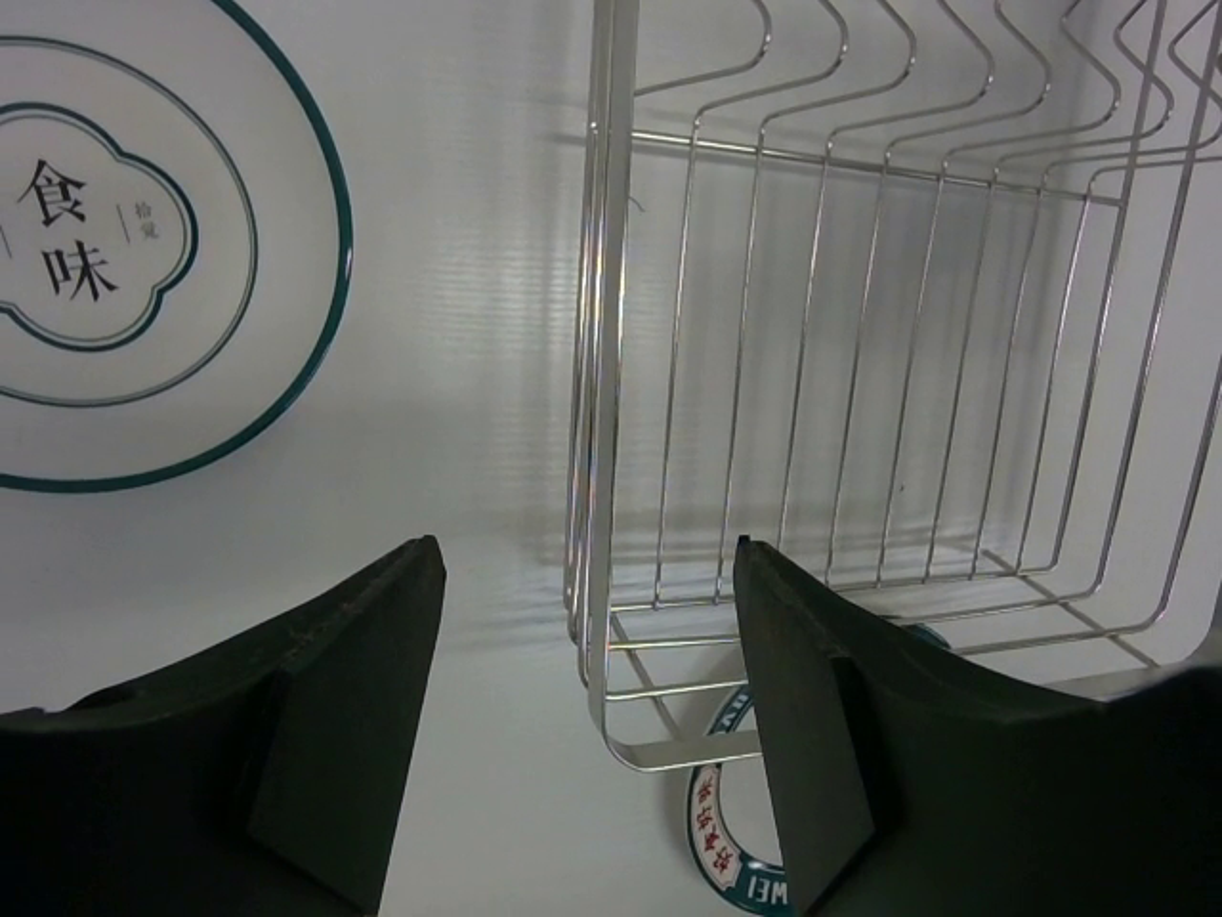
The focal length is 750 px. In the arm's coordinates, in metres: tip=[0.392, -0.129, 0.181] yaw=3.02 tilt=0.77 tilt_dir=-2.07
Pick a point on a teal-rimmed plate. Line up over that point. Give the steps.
Teal-rimmed plate: pixel (176, 214)
Where the gripper would land: (463, 440)
Gap right in the picture ≈ -0.096 m
Gap up in the picture ≈ 0.084 m
Picture right, in the arm's axes = (cos(yaw), sin(yaw)) = (cos(3.02), sin(3.02)) = (-0.993, 0.121)
Picture up, in the arm's axes = (-sin(yaw), cos(yaw)) = (-0.121, -0.993)
Move = gap right · picture right + gap up · picture up = -0.096 · (-0.993, 0.121) + 0.084 · (-0.121, -0.993) = (0.085, -0.095) m
Goal = tip + move = (0.392, -0.129) + (0.085, -0.095) = (0.477, -0.224) m
Length of the move = √(0.085² + (-0.095)²) = 0.127 m
Lined up already (within 0.02 m)? 0.127 ≥ 0.02, so no
